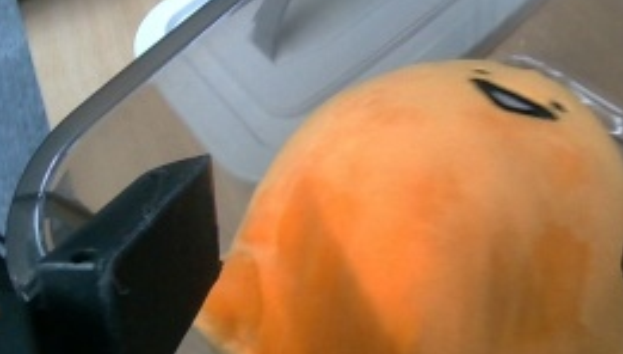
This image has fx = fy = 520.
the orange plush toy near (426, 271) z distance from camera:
11 cm
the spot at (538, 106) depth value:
15 cm
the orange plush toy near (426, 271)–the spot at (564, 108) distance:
8 cm
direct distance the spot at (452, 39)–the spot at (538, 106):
15 cm
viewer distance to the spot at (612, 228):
14 cm
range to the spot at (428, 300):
11 cm
